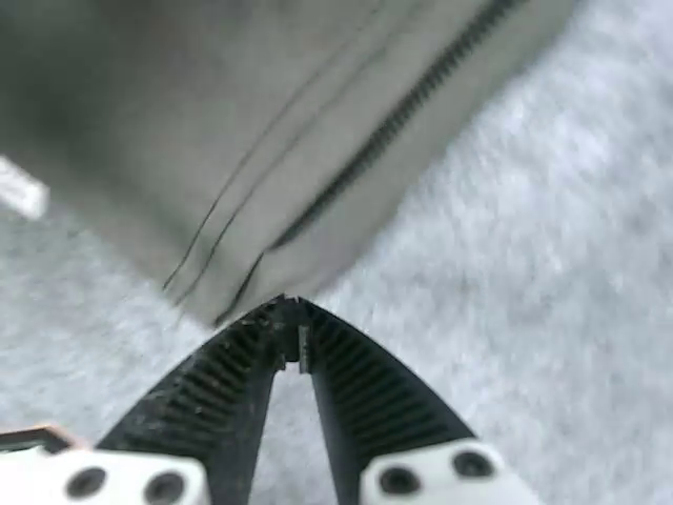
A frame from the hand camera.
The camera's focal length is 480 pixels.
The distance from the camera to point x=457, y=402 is 19.5 centimetres.
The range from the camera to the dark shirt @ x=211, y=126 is 14.8 centimetres.
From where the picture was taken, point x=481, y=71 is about 13.8 centimetres away.
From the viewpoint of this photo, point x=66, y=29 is 13.7 centimetres away.
